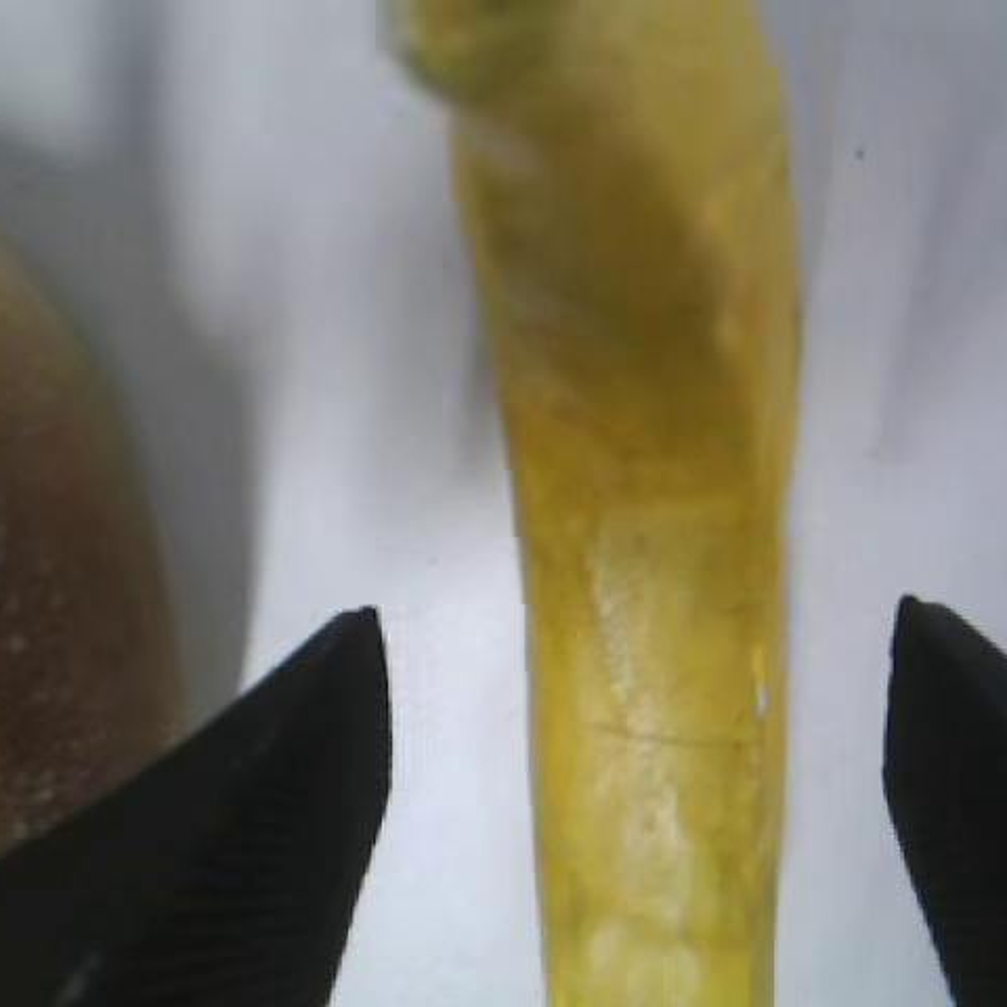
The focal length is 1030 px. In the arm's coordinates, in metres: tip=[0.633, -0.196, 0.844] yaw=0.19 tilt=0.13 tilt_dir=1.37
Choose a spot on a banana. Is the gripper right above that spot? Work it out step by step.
Banana: at (645, 525)
Where the gripper would land: (631, 623)
Error right in the picture ≈ 0.002 m
Error up in the picture ≈ 0.015 m
Picture right, in the arm's axes = (cos(yaw), sin(yaw)) = (cos(0.19), sin(0.19)) = (0.982, 0.189)
Picture up, in the arm's axes = (-sin(yaw), cos(yaw)) = (-0.189, 0.982)
Move = error right × picture right + error up × picture up = 0.002 × (0.982, 0.189) + 0.015 × (-0.189, 0.982) = (-0.001, 0.015) m
New position = tip + move = (0.633, -0.196) + (-0.001, 0.015) = (0.632, -0.181) m
Distance to move = √((-0.001)² + 0.015²) = 0.015 m
Lined up (within 0.02 m)? 0.015 < 0.02, so yes
